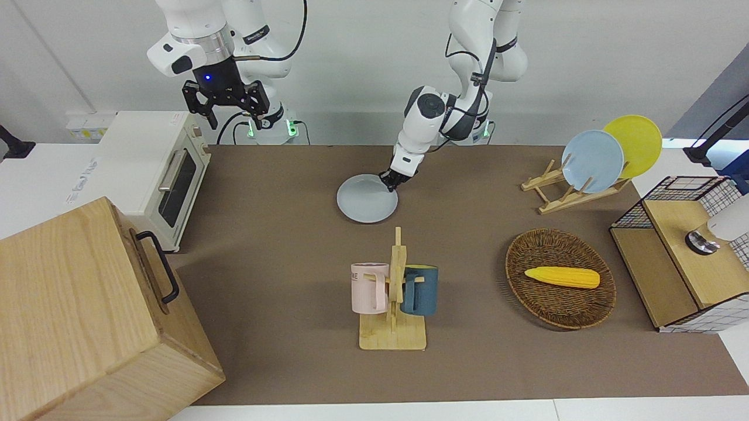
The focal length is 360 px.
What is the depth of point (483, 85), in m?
0.90
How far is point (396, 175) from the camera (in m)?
1.05
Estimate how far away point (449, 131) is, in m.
0.94
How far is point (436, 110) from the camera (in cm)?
84.1
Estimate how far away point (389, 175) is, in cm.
103.6
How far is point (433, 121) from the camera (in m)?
0.84
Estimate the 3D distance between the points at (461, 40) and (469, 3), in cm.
7.8
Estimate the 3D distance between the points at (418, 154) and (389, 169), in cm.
13.0
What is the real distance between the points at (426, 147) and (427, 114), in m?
0.11
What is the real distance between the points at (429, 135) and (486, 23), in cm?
29.0
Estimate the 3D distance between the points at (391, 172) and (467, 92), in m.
0.29
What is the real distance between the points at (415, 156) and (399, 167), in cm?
5.4
